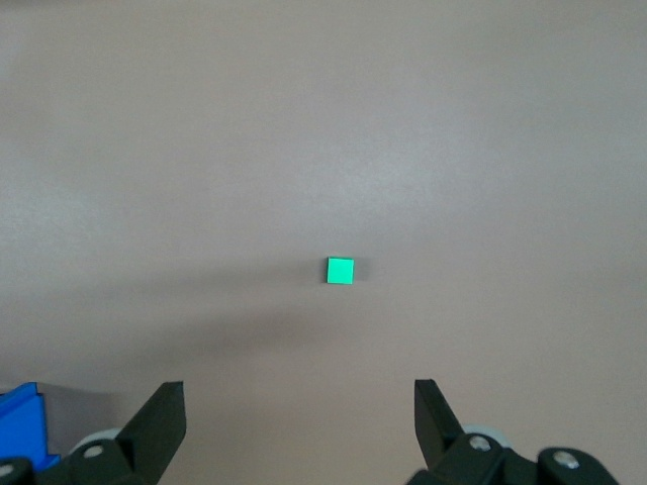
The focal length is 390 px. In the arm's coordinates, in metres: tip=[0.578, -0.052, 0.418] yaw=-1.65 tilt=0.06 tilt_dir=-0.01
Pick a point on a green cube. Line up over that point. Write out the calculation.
Green cube: pixel (340, 267)
Going straight down, the gripper lands at: (317, 268)
Offset right in the image ≈ 0.033 m
Offset up in the image ≈ 0.006 m
Image right, in the arm's axes = (cos(yaw), sin(yaw)) = (cos(-1.65), sin(-1.65)) = (-0.079, -0.997)
Image up, in the arm's axes = (-sin(yaw), cos(yaw)) = (0.997, -0.079)
Move = offset right × image right + offset up × image up = 0.033 × (-0.079, -0.997) + 0.006 × (0.997, -0.079) = (0.003, -0.033) m
Target = tip + move = (0.578, -0.052) + (0.003, -0.033) = (0.581, -0.085) m
Distance to move = √(0.003² + (-0.033)²) = 0.033 m
Lined up before moving (within 0.02 m)? 0.033 ≥ 0.02, so no
